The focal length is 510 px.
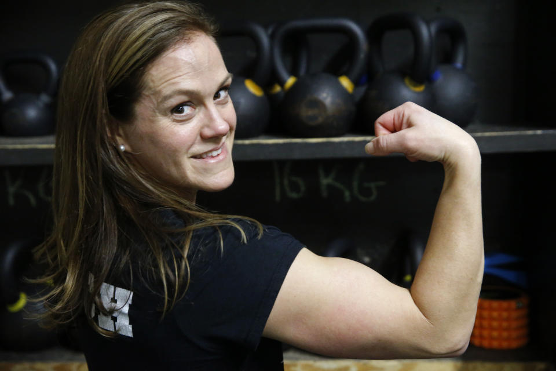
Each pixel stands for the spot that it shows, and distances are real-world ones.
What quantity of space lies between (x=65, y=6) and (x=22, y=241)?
81cm

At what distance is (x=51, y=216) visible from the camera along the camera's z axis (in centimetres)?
175

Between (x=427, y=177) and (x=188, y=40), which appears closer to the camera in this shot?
(x=188, y=40)

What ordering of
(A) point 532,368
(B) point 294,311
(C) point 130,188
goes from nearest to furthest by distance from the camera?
(B) point 294,311
(C) point 130,188
(A) point 532,368

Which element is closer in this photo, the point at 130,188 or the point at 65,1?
the point at 130,188

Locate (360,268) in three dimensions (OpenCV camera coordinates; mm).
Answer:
(102, 103, 639)

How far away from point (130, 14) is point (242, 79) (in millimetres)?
776

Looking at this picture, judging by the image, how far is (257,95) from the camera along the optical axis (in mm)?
1441

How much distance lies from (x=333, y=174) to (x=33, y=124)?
0.98 metres

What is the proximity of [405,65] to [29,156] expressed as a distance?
47.1 inches

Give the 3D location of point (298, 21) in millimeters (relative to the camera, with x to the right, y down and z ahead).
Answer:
(60, -480, 1512)

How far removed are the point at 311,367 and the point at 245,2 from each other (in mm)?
1224

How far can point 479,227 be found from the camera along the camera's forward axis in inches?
25.2

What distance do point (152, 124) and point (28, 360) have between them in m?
1.30

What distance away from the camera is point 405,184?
1.82m

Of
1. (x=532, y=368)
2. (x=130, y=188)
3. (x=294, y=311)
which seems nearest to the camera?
(x=294, y=311)

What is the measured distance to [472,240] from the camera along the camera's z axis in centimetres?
63

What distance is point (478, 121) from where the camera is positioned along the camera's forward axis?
174cm

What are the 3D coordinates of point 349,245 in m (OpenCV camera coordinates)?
(0.23, 0.20, 1.68)

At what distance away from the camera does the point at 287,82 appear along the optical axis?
1534 mm

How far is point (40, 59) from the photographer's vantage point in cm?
162

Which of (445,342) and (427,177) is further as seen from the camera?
(427,177)

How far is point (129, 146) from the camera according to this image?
752 millimetres
